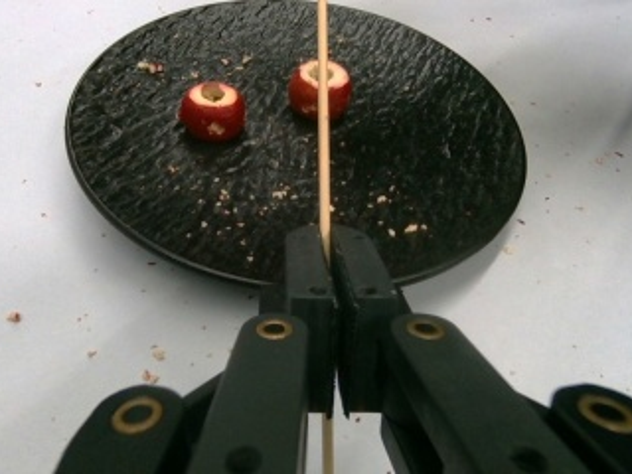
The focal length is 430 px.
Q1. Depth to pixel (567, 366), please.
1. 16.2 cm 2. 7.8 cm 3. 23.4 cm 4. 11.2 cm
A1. 1. 16.2 cm

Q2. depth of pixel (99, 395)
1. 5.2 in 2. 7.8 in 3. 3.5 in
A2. 1. 5.2 in

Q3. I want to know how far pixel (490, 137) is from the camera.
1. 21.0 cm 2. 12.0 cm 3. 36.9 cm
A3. 1. 21.0 cm

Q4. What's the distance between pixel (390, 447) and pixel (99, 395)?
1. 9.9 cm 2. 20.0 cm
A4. 1. 9.9 cm

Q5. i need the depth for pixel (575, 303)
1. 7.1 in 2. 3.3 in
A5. 1. 7.1 in

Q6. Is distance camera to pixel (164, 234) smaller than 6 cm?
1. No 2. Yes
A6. 1. No

